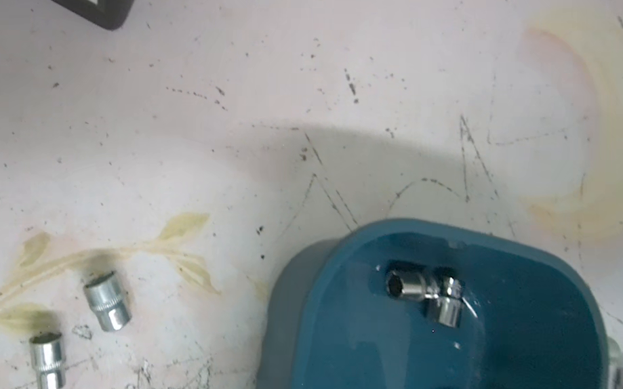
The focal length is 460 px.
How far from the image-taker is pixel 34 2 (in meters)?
0.20

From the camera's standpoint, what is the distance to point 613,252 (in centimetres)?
37.5

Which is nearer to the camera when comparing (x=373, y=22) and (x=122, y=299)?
(x=122, y=299)

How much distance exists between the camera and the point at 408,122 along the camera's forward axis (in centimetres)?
30.2

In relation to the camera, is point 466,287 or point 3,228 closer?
point 3,228

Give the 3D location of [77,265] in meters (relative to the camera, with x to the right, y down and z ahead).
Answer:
(-0.115, 0.033, 0.204)

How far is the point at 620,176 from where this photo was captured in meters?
0.38

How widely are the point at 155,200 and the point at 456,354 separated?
0.20m

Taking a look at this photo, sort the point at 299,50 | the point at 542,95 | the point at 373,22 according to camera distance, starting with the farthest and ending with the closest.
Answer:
the point at 542,95, the point at 373,22, the point at 299,50

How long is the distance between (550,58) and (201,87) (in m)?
0.24

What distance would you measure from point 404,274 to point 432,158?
0.07 meters

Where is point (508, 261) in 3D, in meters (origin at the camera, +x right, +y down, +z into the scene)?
(0.092, 0.032, 0.256)

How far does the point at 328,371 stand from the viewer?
0.858ft

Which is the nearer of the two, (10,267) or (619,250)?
(10,267)

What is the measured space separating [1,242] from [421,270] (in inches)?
9.05

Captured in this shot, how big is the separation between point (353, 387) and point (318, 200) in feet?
0.33

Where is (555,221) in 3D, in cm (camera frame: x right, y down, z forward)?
(15.3, 1.8, 35.2)

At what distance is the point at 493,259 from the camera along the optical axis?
0.849 feet

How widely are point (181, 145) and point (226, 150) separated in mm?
25

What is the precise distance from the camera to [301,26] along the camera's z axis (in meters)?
0.27

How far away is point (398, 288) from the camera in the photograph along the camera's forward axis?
0.900 ft

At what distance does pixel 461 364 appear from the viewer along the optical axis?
0.30m

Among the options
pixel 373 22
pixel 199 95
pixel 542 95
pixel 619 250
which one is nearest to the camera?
pixel 199 95
